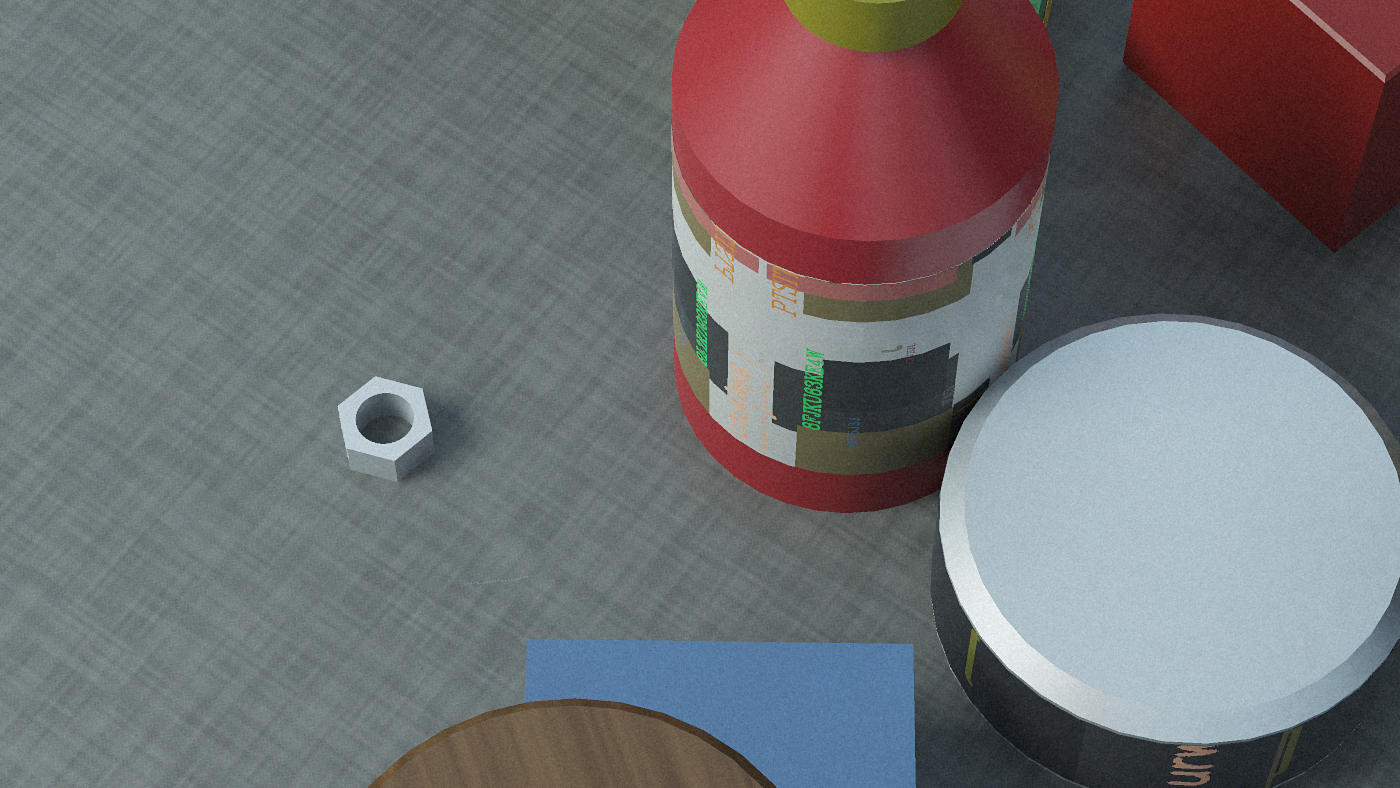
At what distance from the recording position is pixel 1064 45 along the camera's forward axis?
0.71 meters

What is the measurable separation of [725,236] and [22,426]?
0.505ft

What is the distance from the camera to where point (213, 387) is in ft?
2.19

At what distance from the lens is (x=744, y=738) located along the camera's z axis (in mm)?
597

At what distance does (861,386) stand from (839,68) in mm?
73

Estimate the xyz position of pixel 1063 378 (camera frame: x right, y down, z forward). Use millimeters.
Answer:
(65, -3, 630)

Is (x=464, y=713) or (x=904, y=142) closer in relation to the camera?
(x=904, y=142)

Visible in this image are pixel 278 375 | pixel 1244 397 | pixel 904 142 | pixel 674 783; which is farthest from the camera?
pixel 278 375

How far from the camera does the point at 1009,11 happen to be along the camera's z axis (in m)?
0.58

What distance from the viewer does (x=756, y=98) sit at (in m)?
0.57

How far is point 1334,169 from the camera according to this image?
66.5 cm

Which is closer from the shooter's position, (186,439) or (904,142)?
(904,142)

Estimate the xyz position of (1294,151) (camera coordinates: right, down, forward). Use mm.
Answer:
(113, -46, 673)

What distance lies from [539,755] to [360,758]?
16.7 centimetres

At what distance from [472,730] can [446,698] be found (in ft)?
0.55

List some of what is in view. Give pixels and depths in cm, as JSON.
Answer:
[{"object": "nut", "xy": [384, 404], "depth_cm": 66.2}]

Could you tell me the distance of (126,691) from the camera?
63.7 centimetres

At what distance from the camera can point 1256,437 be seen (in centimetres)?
62.4
